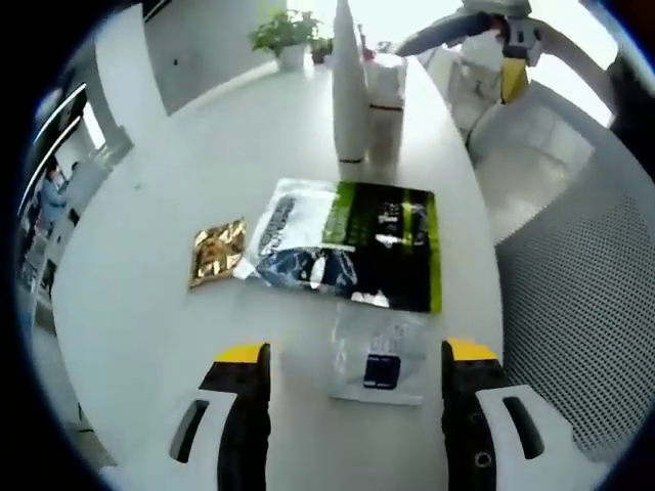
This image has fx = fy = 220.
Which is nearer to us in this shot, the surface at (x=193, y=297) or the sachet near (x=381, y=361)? the sachet near (x=381, y=361)
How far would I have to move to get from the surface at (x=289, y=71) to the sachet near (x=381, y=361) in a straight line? 1.046m
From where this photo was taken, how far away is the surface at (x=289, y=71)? 0.668m
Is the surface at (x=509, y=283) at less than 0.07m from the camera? no
